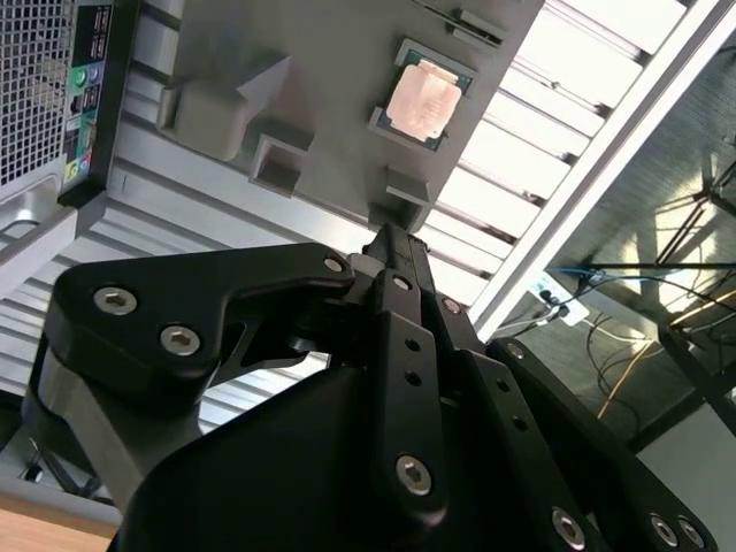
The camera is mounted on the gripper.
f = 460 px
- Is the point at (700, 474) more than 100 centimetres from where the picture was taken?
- yes
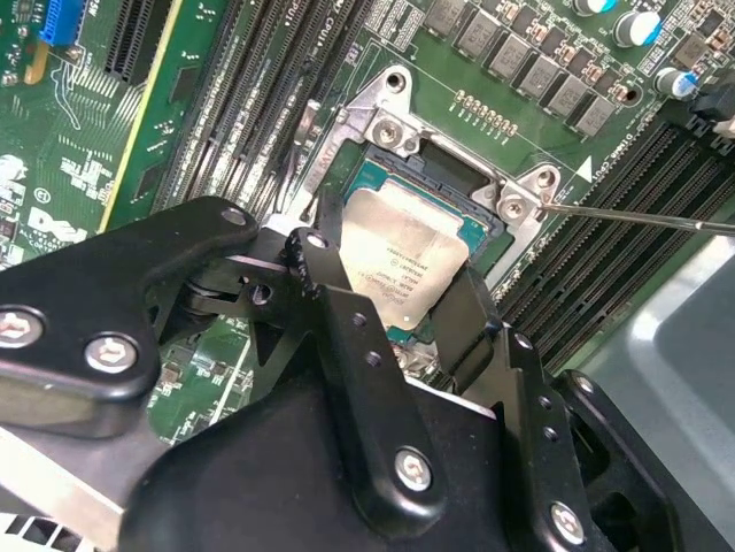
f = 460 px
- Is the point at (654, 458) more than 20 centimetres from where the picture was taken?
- no
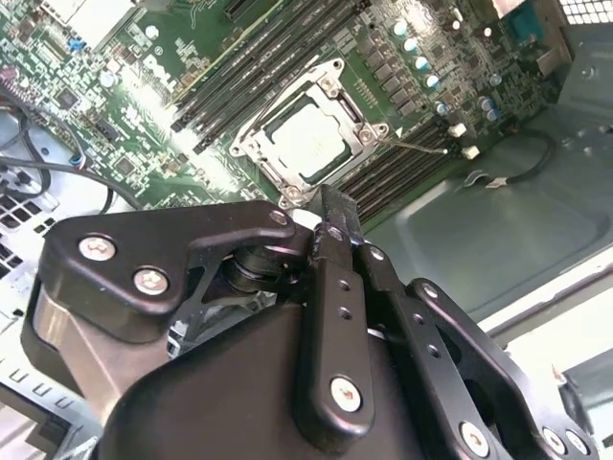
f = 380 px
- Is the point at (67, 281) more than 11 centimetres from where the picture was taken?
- no
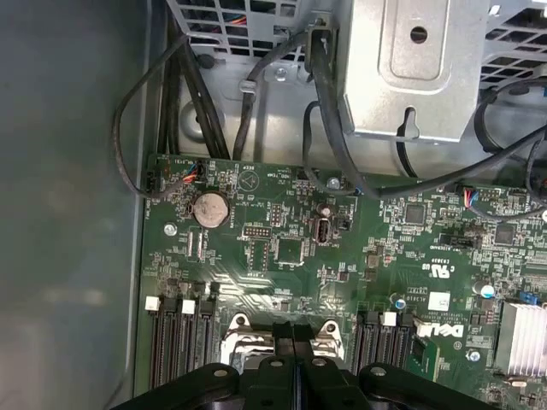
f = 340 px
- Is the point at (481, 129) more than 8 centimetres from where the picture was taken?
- yes
